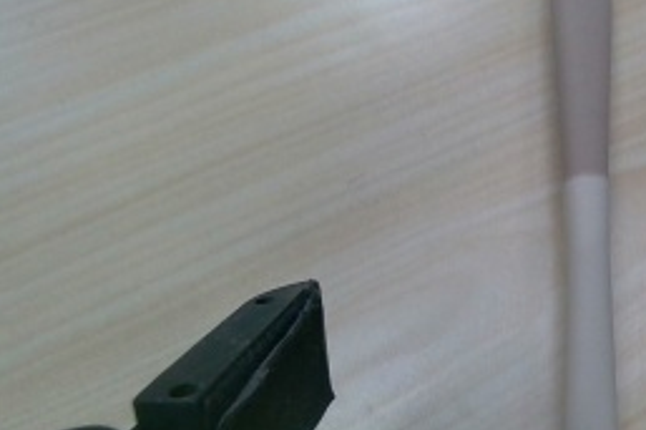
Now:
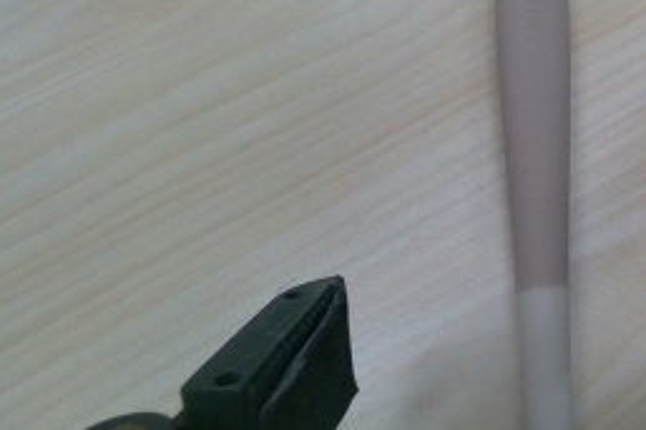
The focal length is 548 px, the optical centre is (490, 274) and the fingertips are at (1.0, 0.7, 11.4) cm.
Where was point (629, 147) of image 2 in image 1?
out of view
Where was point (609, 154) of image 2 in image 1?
[641, 96]
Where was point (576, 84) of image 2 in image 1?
[615, 41]
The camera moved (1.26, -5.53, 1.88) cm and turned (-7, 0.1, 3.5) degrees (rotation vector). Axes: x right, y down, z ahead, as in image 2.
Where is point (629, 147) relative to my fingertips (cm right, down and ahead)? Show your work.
In image 1: out of view, so can't triangulate
Depth ≈ 17.3 cm
Right of the camera = (x - centre x) · depth / focal length = (629 - 490) · 17.3 / 548 = 4.4 cm
Down from the camera = (y - centre y) · depth / focal length = (147 - 274) · 17.3 / 548 = -4.0 cm
From the fingertips = (right, down, depth) - fingertips = (4.4, -4.0, 17.3) - (1.0, 0.7, 11.4) = (3.4, -4.7, 5.9) cm
Between the fingers? no
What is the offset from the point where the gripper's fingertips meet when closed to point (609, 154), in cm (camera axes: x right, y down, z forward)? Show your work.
In image 1: (641, 96)
Lens distortion: small
Without the rotation = (641, 96) rotated by (7, -0.1, -3.5) degrees = (634, 9)
Parallax in y = 9 - 154 = -145 px
Pixels from centre = 9 - 274 = -265 px
Depth = (focal length · move down - pixels from centre · move ahead) / parallax = (548 · (-5.53) - (-265) · 1.88) / (-145) = (-3030.44 - (-498.2)) / (-145) = -2532.24 / (-145) = 17.5 cm
Right of the camera = (x - centre x) · depth / focal length = (609 - 490) · 17.5 / 548 = 3.8 cm
Down from the camera = (y - centre y) · depth / focal length = (154 - 274) · 17.5 / 548 = -3.8 cm
From the fingertips = (right, down, depth) - fingertips = (3.8, -3.8, 17.5) - (1.0, 0.7, 11.4) = (2.8, -4.5, 6.1) cm
Between the fingers? no
